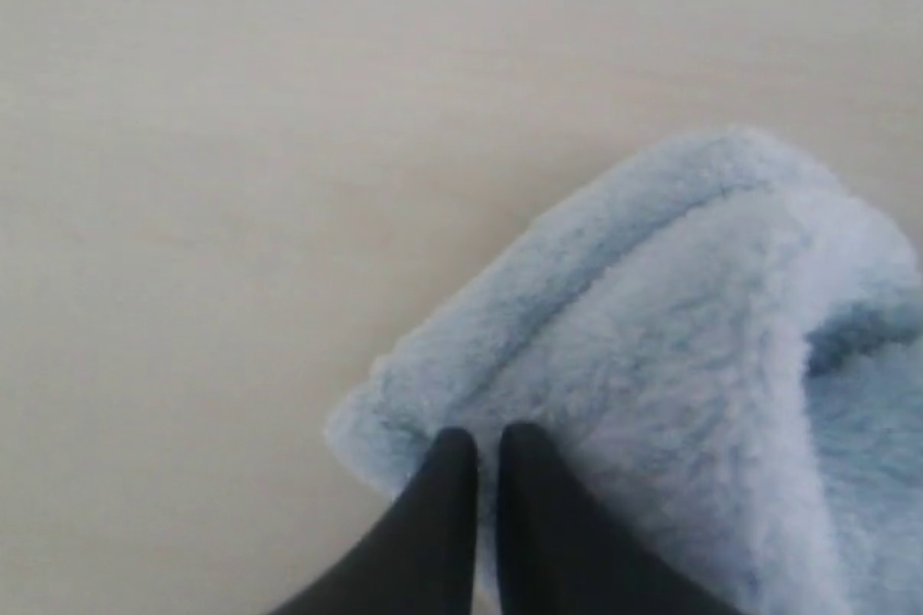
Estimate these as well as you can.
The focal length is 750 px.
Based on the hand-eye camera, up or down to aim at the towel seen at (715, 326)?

Up

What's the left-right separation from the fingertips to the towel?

1.1 inches to the right

